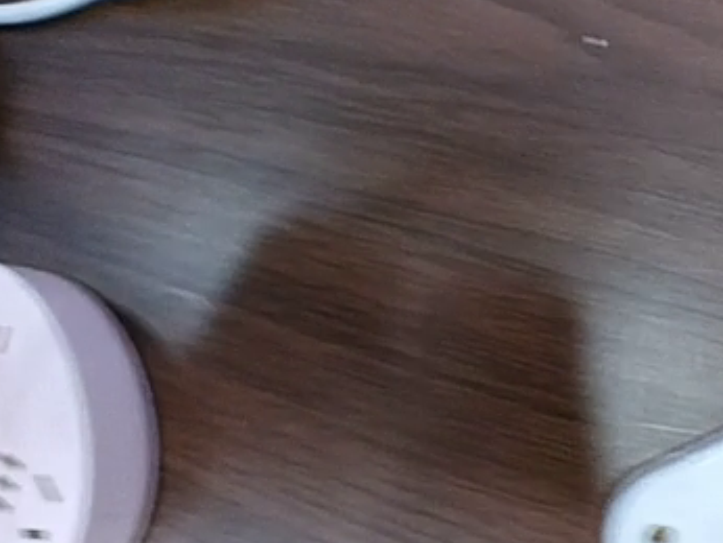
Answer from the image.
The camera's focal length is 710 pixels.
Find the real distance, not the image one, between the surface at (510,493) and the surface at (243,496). About 67mm apart.
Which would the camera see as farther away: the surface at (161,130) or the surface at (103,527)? The surface at (161,130) sits farther back.
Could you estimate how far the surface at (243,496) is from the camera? Around 172mm.
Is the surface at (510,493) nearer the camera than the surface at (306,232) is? yes
